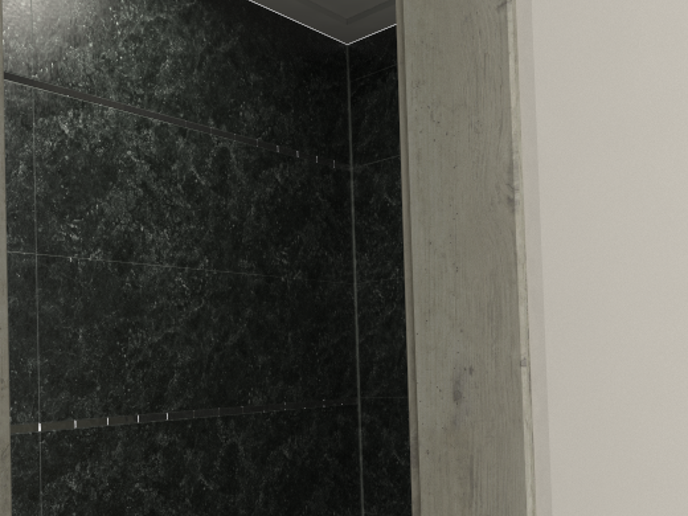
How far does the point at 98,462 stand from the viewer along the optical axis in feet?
14.0

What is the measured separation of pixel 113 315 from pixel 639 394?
3.14m

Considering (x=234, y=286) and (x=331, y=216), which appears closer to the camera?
(x=234, y=286)

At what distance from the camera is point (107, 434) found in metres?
4.31

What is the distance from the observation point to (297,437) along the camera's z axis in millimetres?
5243

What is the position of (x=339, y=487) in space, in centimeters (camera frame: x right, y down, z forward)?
(-2, 106, 549)

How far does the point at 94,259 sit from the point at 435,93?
285 centimetres

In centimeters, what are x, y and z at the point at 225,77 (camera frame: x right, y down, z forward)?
(-46, -74, 503)

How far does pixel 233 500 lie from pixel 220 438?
0.26 metres

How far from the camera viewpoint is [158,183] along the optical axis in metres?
4.63

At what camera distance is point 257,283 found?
5096mm

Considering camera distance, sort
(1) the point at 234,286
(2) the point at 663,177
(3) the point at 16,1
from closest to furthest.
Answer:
(2) the point at 663,177
(3) the point at 16,1
(1) the point at 234,286

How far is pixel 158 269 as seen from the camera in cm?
459

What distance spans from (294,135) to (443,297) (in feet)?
12.6

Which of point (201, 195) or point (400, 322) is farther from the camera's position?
point (400, 322)

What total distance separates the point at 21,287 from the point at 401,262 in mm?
1857

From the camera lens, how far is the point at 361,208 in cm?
571

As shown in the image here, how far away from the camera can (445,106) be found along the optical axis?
1.65m

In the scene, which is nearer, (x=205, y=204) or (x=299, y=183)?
(x=205, y=204)

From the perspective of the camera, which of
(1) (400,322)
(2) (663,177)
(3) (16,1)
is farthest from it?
(1) (400,322)

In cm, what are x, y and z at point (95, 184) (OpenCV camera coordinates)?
(-83, -25, 437)

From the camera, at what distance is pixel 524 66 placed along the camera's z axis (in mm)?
1578

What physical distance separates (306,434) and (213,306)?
82 cm
